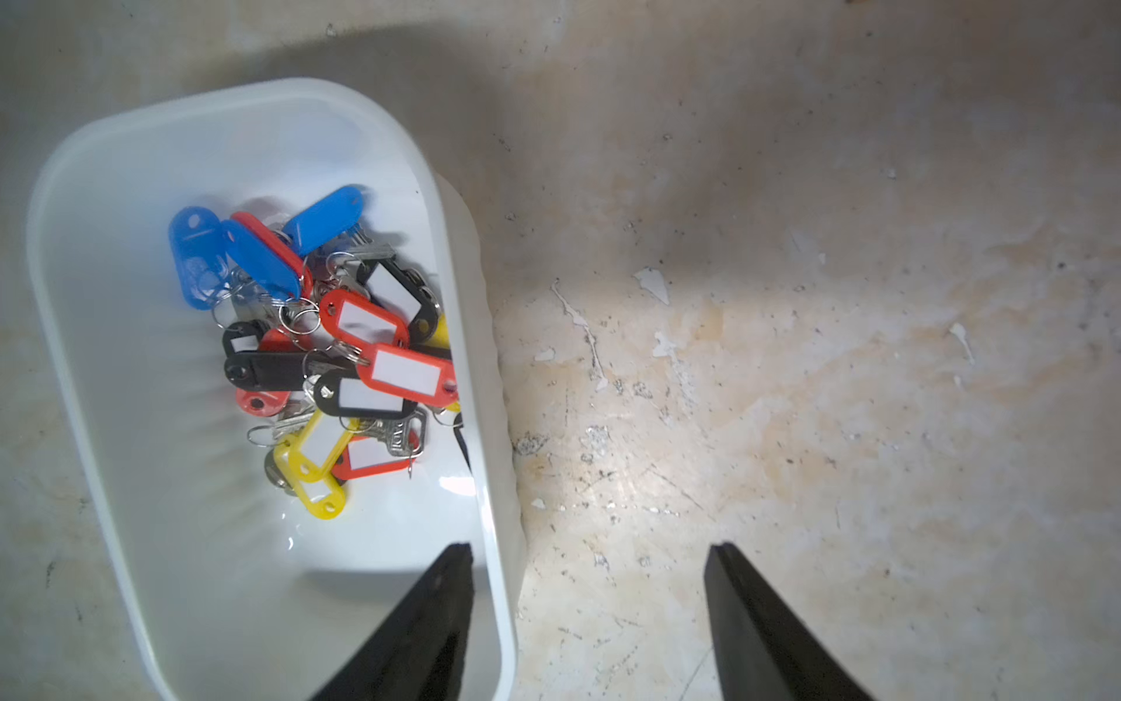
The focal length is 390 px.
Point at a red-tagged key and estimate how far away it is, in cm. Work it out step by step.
Location: (414, 375)
Edge pixels: (403, 397), (416, 351)
Span in the image = √((416 − 403)² + (397 − 351)²) = 48 px
Actual span ≈ 2.3 cm
Depth = focal length × actual span / span in the image = 390 × 2.3 / 48 = 18.7 cm
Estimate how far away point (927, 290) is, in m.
0.180
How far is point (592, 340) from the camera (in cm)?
19.8
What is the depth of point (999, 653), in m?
0.200
